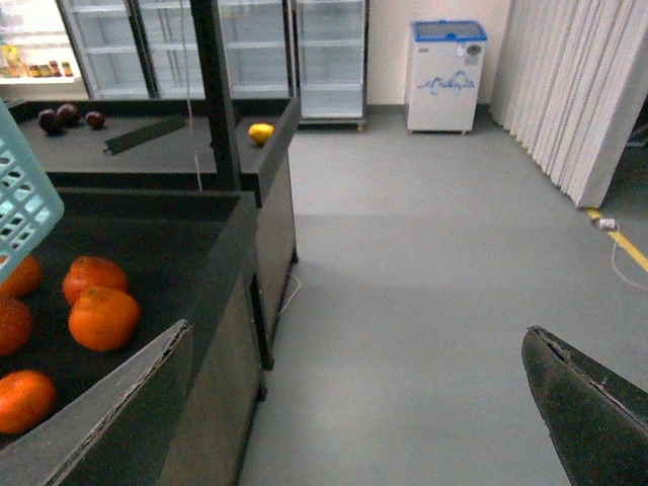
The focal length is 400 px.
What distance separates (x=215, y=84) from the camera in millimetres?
815

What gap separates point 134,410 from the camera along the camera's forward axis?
7.3 cm

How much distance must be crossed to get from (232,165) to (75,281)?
400mm

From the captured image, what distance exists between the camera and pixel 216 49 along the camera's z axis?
0.782 m

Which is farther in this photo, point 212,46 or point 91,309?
point 212,46

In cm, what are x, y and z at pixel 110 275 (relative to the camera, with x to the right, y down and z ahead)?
(-35.4, 4.6, 66.4)

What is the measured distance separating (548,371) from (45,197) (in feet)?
1.720

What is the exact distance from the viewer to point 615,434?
7.2 cm

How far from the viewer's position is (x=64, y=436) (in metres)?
0.063

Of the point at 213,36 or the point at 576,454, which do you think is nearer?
the point at 576,454

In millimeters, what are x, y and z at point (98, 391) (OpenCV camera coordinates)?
(-41, 26, 73)

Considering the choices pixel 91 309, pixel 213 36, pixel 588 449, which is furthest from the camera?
pixel 213 36

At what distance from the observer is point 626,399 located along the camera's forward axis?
0.237 feet

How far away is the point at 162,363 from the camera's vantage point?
0.269ft

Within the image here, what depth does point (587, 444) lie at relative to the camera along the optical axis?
79 mm

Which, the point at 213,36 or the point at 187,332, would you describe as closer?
the point at 187,332

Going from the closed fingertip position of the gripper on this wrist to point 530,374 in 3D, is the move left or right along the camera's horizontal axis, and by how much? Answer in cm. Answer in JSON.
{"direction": "right", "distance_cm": 4.2}

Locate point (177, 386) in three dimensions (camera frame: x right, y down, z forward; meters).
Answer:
(-0.033, 0.031, 0.089)

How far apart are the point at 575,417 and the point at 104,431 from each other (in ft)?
0.292

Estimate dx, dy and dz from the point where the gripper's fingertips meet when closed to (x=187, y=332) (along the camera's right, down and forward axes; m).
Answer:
(-0.040, -0.002, -0.005)

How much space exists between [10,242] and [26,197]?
0.053 meters

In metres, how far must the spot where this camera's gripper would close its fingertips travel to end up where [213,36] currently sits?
0.829

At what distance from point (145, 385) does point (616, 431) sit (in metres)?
0.087

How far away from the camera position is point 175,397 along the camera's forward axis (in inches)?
3.48

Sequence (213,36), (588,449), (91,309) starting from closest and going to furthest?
(588,449) < (91,309) < (213,36)
